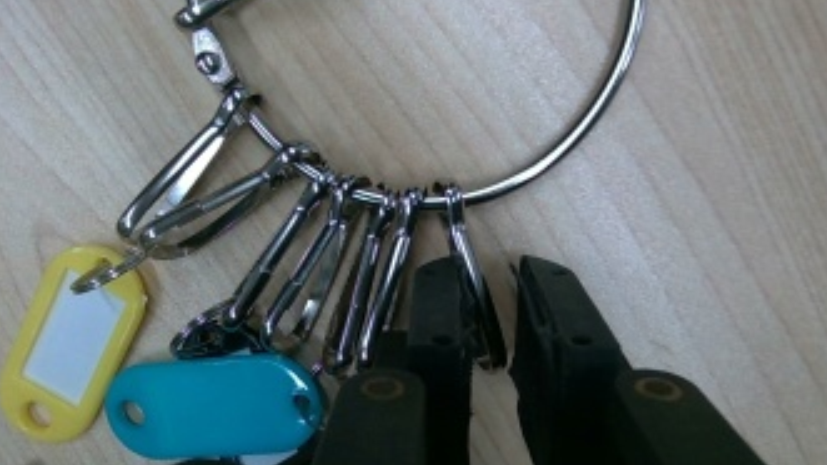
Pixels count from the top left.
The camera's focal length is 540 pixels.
* **viewer distance to the yellow tag at (71, 343):** 11.3 centimeters
* **the yellow tag at (71, 343) width across:** 2.2 centimeters
* **distance camera to the blue tag at (216, 406):** 11.0 centimeters
* **estimated 3D distance, the blue tag at (216, 406) to the yellow tag at (71, 343):** 3.4 centimeters
